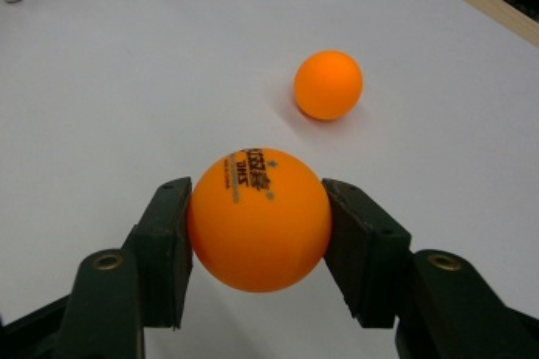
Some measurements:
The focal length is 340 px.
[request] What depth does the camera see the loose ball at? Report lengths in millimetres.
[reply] 188 mm.
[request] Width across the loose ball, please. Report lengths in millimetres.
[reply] 39 mm.
